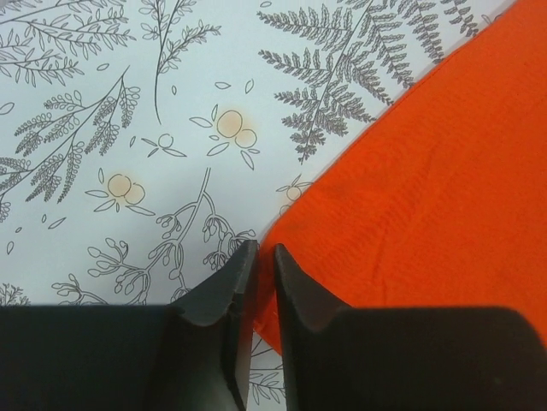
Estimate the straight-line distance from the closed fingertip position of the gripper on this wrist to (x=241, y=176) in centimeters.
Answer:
3.4

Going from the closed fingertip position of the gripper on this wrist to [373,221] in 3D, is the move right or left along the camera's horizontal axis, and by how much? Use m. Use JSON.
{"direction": "right", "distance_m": 0.051}

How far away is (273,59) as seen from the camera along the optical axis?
0.505 ft

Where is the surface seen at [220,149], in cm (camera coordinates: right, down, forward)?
(-2.1, -2.7, 15.4)

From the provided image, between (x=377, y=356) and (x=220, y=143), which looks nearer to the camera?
(x=377, y=356)

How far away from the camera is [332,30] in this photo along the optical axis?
15.5cm

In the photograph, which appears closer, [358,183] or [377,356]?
[377,356]

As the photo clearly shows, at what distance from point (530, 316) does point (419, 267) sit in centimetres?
6.0

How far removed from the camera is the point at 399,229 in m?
0.16

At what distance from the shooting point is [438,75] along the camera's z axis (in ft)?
0.51

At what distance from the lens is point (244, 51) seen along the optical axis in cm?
15.3

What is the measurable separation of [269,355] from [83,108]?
14.2 centimetres

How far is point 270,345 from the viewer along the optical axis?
0.16m

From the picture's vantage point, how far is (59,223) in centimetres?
15.2

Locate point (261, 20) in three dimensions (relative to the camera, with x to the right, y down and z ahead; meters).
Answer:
(-0.003, -0.087, 0.153)

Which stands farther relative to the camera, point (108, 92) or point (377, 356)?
point (108, 92)

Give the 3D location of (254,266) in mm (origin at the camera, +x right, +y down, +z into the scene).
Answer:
(-5, 22, 129)

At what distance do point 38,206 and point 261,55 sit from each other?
123 millimetres

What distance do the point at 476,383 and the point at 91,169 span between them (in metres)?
0.16

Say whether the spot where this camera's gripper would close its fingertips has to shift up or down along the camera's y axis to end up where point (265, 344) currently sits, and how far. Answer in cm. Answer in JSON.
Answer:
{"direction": "down", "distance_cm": 4.5}

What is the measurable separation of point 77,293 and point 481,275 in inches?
7.47

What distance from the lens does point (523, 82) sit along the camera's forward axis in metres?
0.16

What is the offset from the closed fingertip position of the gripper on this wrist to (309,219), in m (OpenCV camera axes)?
(0.021, -0.013, 0.004)

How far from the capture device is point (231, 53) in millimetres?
153

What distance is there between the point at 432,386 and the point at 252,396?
149 mm
